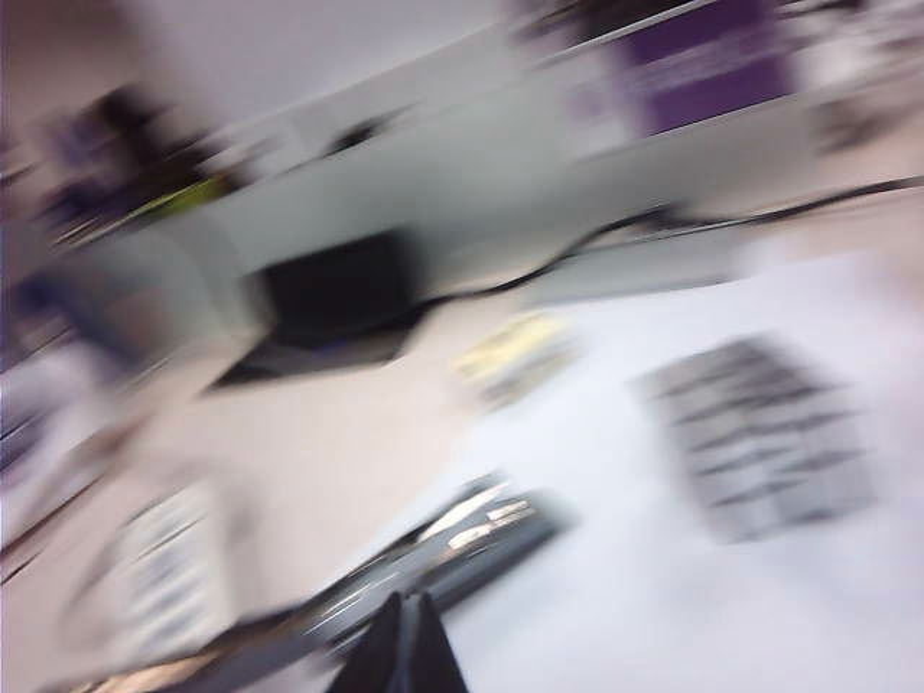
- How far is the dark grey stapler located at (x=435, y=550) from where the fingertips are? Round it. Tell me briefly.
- Something like 9 inches.
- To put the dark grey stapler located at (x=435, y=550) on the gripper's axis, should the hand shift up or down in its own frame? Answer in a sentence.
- The gripper should go down.
